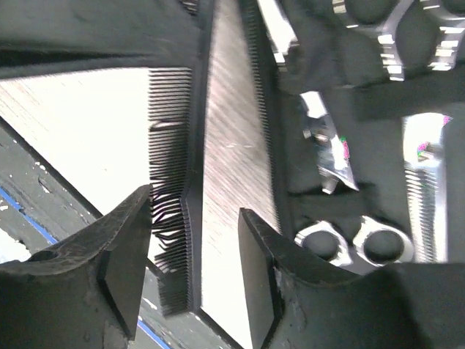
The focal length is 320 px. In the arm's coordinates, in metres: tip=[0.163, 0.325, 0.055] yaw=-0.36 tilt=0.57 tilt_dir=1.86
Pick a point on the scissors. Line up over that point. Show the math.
Scissors: pixel (454, 23)
Spot straight below the gripper: (225, 175)
Offset right in the image ≈ 0.088 m
Offset up in the image ≈ 0.081 m
Image right, in the arm's axes = (cos(yaw), sin(yaw)) = (cos(-0.36), sin(-0.36)) = (0.936, -0.352)
Image up, in the arm's axes = (-sin(yaw), cos(yaw)) = (0.352, 0.936)
Move = offset right * image right + offset up * image up = 0.088 * (0.936, -0.352) + 0.081 * (0.352, 0.936) = (0.111, 0.045) m
Goal = tip + move = (0.163, 0.325) + (0.111, 0.045) = (0.274, 0.370) m
Length of the move = sqrt(0.111^2 + 0.045^2) = 0.120 m
Lined up to begin with (within 0.02 m)? 0.120 >= 0.02, so no
